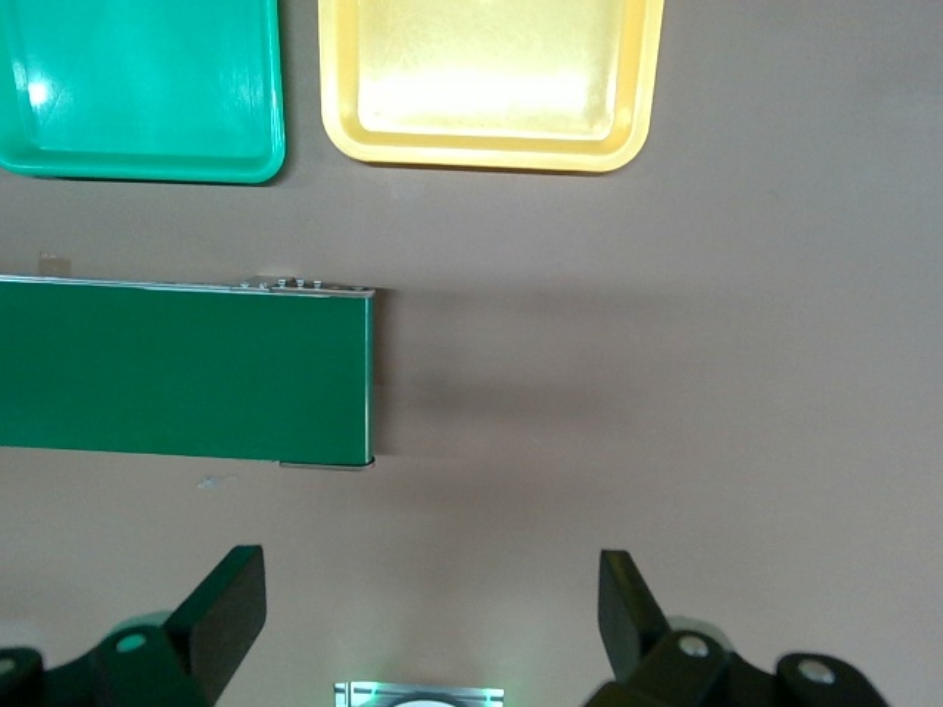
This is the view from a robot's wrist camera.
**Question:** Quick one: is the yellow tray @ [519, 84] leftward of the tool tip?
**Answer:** no

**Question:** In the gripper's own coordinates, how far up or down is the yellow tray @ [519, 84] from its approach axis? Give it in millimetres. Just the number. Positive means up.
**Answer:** 249

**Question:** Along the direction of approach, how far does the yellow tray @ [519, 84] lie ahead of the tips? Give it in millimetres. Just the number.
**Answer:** 341

